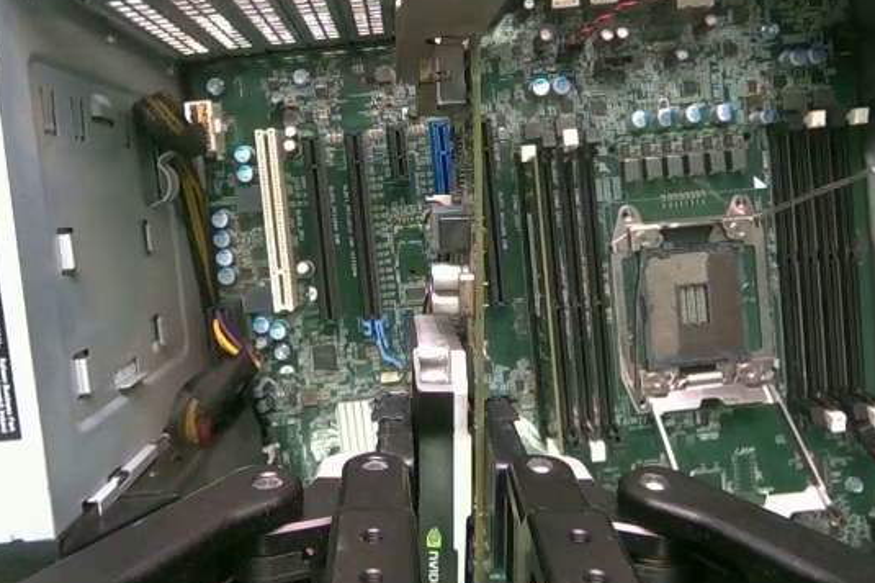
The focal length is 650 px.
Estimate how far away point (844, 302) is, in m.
0.315
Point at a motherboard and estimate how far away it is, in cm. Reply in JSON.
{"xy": [676, 272], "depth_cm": 31.5}
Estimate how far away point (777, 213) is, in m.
0.312
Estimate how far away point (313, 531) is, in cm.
9.7
